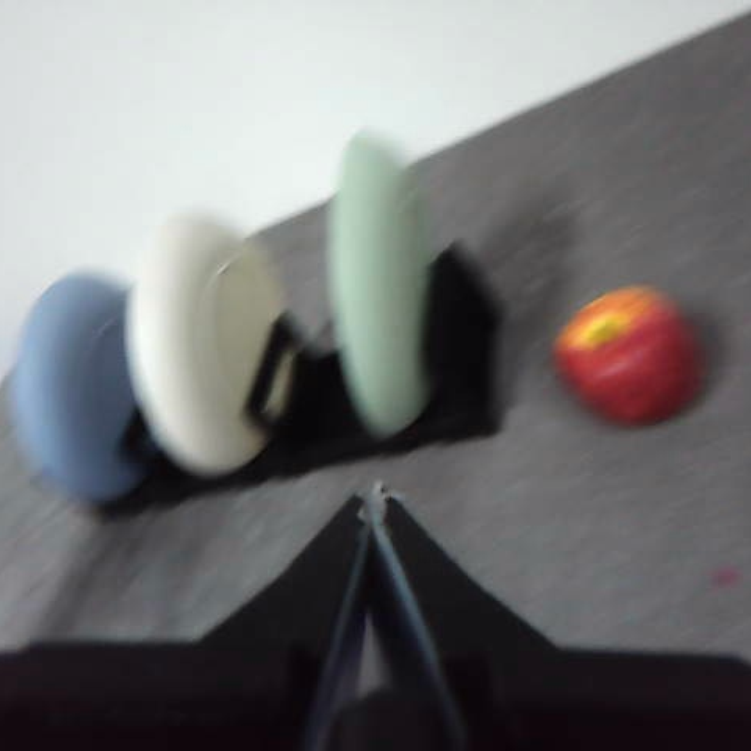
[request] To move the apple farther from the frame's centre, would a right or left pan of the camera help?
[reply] left
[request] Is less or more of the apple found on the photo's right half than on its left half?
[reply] more
